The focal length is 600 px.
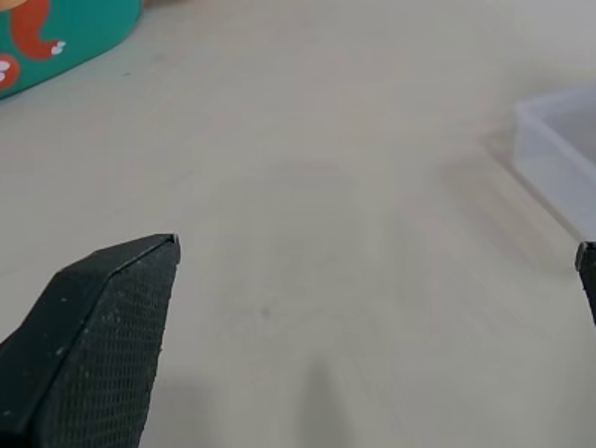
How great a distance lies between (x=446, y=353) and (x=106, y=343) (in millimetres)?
231

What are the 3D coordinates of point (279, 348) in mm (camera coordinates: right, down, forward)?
(-8, 59, 287)

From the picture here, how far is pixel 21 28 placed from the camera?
44.4cm

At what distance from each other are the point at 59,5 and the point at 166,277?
429mm

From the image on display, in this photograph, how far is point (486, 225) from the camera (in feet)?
1.12

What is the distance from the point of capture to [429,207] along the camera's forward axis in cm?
35.5

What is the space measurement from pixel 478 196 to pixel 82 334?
323mm

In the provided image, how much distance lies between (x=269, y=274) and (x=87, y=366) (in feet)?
0.83

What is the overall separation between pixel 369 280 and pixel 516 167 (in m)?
0.14

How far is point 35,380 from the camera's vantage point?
6.2 cm

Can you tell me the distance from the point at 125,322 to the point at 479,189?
0.32 meters

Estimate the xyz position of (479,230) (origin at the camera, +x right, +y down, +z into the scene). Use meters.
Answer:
(0.105, 0.003, 0.339)

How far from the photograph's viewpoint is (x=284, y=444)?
25.2 cm

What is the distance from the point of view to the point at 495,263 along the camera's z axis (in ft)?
1.05

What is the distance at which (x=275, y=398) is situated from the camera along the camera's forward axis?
0.879ft

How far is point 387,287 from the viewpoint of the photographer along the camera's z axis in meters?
0.31

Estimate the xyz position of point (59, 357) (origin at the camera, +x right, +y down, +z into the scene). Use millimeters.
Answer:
(-25, 14, 65)

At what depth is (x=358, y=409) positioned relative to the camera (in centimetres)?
26.2
